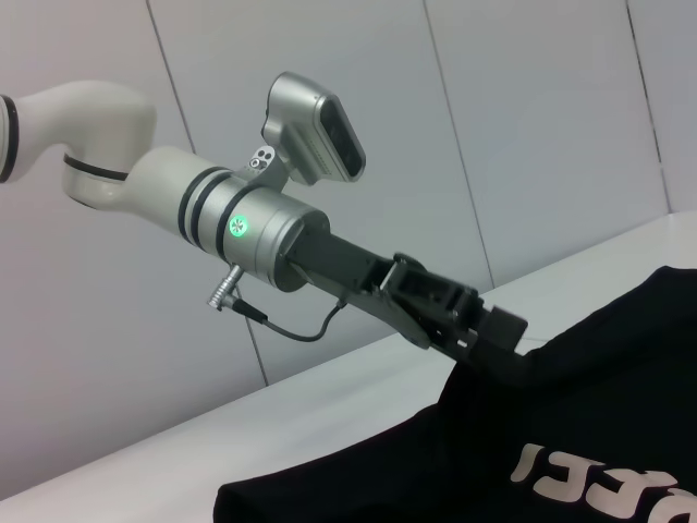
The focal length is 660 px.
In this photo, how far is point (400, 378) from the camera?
0.704 metres

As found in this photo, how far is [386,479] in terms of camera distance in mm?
441

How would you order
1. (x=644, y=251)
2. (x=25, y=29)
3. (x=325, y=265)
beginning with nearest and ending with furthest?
(x=325, y=265), (x=25, y=29), (x=644, y=251)

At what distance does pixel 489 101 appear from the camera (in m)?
1.039

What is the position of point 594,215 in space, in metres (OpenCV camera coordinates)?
(0.407, -0.084, 1.129)

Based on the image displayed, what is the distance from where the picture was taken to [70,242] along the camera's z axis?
31.27 inches

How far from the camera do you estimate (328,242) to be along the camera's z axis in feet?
1.563

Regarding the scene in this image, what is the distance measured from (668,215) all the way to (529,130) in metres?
0.314

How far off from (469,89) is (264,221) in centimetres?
64.2

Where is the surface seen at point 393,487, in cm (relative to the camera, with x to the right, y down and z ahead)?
(2.5, 14.4, 43.0)

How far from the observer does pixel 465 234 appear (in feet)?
3.356

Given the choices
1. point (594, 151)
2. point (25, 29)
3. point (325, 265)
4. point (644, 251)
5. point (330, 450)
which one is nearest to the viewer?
point (325, 265)

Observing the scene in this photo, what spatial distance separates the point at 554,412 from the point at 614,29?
0.888 metres

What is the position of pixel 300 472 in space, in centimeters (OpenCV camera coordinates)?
(-3.8, 14.4, 45.9)

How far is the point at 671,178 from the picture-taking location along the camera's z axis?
3.850 ft

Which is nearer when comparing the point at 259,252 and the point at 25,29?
the point at 259,252

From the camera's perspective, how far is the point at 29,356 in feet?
2.533

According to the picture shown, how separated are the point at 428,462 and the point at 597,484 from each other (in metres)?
0.118

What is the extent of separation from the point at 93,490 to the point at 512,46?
0.864 metres

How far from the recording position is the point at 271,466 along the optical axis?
567 millimetres

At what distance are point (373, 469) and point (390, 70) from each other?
66.6 centimetres

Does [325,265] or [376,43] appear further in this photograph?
[376,43]

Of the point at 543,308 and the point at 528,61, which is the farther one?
the point at 528,61
